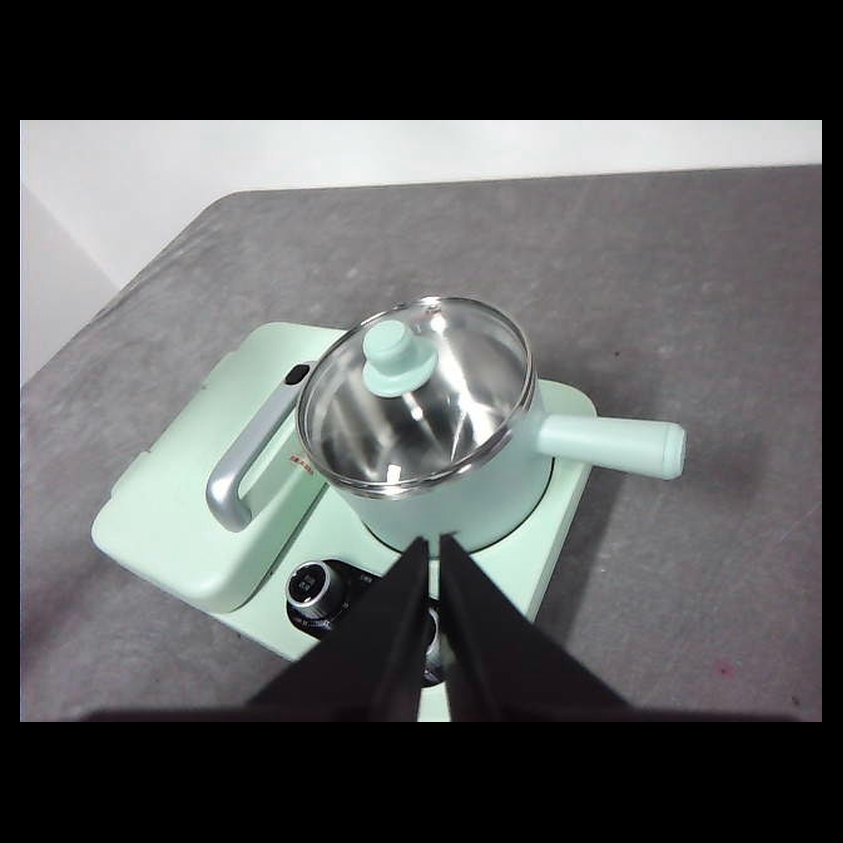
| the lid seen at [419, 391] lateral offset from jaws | 0.8 cm left |
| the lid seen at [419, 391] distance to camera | 34.1 cm |
